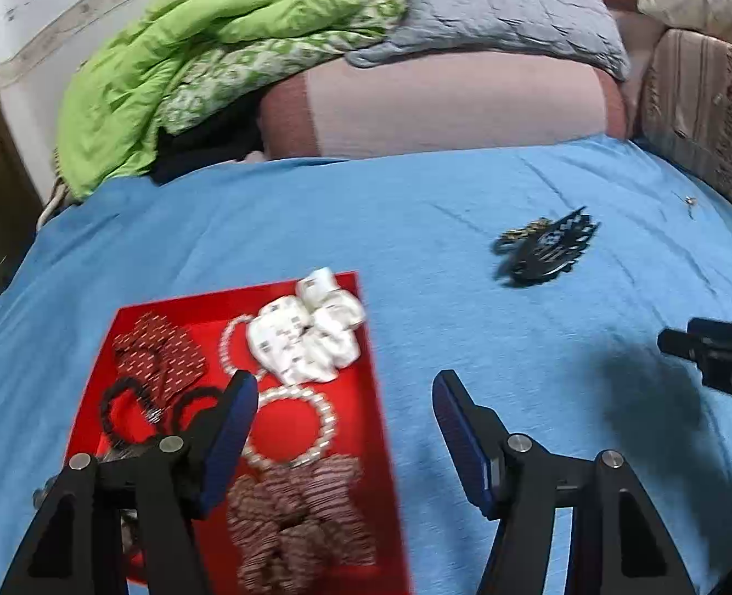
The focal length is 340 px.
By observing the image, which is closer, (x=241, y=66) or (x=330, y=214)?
(x=330, y=214)

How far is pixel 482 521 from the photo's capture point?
0.157 m

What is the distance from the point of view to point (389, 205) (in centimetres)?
40.8

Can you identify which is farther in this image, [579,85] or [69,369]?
[579,85]

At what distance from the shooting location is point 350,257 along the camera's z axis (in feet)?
1.119

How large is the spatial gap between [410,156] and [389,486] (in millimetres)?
480

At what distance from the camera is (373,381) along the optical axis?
20.4 cm

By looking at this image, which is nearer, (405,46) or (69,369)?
(69,369)

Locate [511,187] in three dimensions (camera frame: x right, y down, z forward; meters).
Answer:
(0.201, -0.148, 0.416)

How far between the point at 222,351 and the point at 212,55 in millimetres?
568

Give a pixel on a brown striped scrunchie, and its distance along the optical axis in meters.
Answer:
[300,520], 0.143 meters

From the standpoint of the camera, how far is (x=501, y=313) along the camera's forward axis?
0.895ft

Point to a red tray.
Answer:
(371, 416)

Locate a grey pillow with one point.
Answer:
(503,4)

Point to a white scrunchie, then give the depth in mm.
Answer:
(305,334), 231 mm

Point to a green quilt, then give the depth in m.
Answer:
(196, 48), 0.462 m

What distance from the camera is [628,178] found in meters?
0.418

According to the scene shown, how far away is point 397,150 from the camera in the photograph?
0.554 metres

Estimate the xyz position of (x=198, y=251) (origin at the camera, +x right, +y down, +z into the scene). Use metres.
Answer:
(-0.201, -0.055, 0.368)

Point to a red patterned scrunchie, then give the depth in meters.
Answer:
(157, 355), 0.225 meters

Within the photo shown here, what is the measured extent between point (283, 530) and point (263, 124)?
612mm

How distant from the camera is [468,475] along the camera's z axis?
0.075 meters

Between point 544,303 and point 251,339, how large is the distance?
0.811ft
